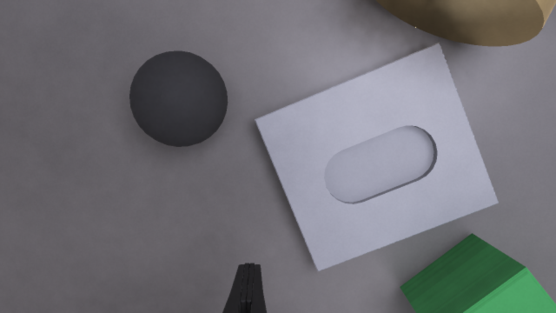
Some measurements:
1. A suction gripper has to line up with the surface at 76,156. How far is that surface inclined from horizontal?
0 deg
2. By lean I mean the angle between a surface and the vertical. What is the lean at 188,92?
65 deg
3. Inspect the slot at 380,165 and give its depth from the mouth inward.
0.5 cm
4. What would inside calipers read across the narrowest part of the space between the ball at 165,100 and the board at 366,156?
1.4 cm
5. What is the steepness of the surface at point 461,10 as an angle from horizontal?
90 deg
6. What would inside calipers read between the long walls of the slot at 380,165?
2.7 cm
